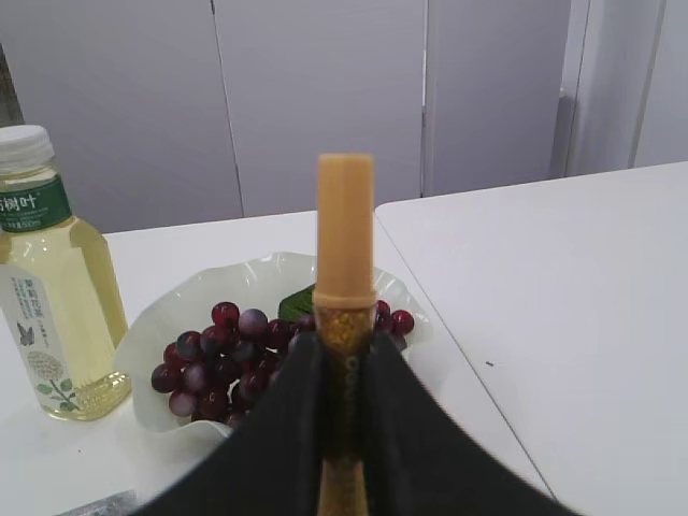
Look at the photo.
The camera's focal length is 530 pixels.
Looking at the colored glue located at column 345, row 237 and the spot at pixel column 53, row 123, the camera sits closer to the colored glue located at column 345, row 237.
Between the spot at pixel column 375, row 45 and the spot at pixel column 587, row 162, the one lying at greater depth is the spot at pixel column 587, row 162.
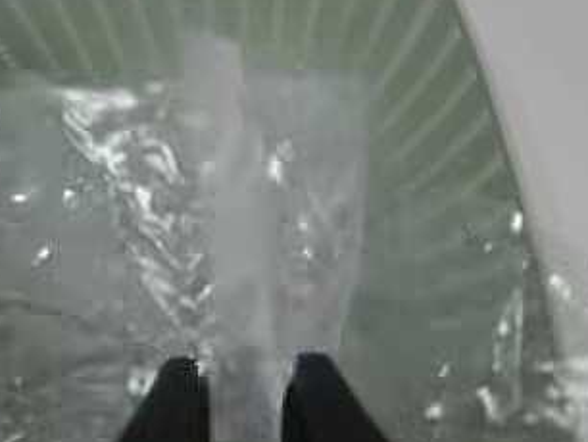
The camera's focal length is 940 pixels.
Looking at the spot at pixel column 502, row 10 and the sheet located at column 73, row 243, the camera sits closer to the sheet located at column 73, row 243.
